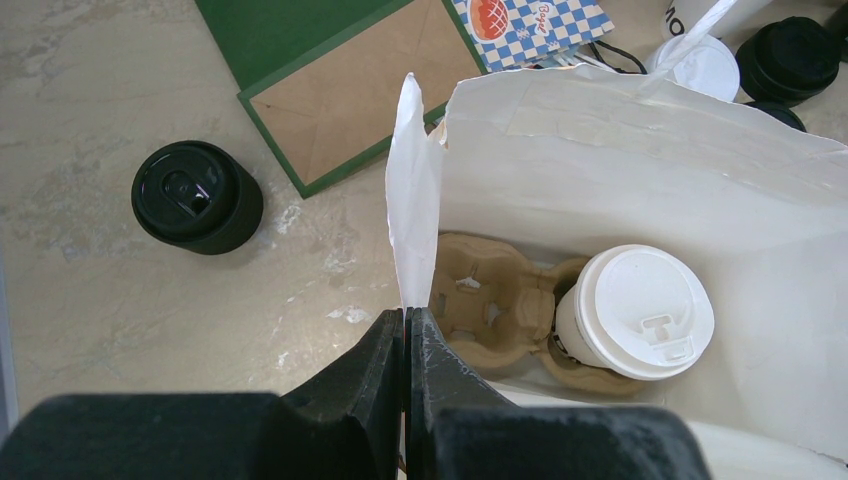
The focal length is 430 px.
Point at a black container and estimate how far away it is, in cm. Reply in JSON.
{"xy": [195, 190], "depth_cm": 33.6}
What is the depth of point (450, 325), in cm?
38.3
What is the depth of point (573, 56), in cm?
44.4
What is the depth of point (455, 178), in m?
0.24
